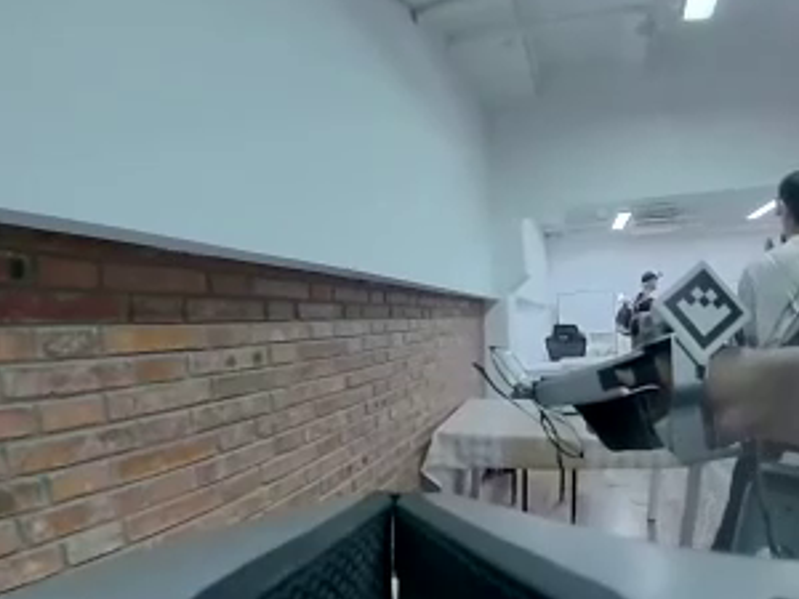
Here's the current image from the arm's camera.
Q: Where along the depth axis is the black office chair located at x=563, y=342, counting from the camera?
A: The black office chair located at x=563, y=342 has a depth from the camera of 452cm.
